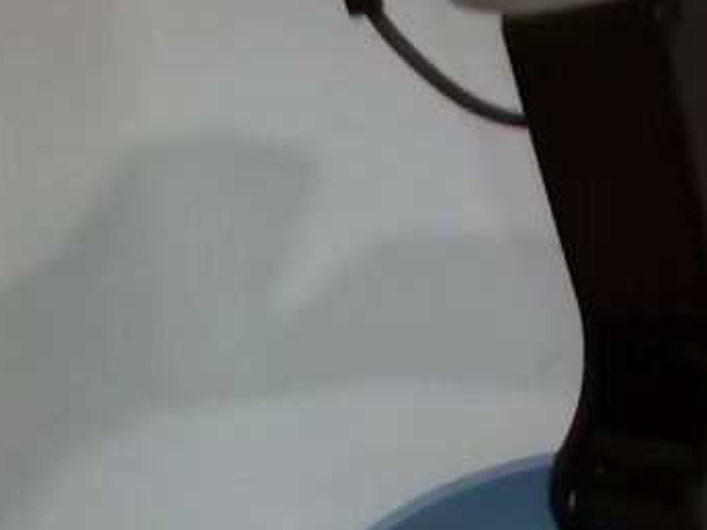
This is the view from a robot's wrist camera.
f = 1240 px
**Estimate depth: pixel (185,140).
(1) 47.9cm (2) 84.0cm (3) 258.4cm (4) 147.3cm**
1

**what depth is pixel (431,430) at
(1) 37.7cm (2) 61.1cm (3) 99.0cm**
1

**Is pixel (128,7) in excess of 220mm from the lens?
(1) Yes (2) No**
1

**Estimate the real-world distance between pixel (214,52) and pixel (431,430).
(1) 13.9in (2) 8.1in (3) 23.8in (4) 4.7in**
2

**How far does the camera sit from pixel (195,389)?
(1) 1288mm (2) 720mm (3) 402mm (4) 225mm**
3

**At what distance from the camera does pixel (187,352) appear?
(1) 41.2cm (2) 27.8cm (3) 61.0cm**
1

